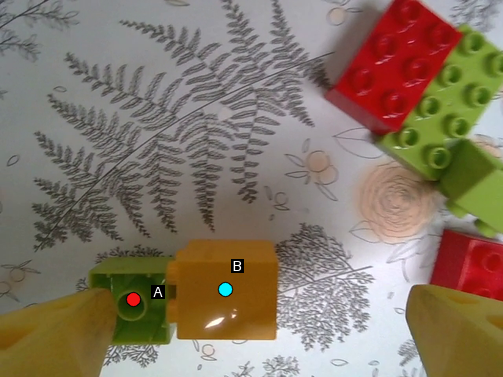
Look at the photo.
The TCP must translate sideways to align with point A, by 5.4 cm to the left.
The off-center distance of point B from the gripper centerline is 1.3 cm to the left.
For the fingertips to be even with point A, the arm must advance 2.7 cm.
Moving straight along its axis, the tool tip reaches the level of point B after 1.6 cm.
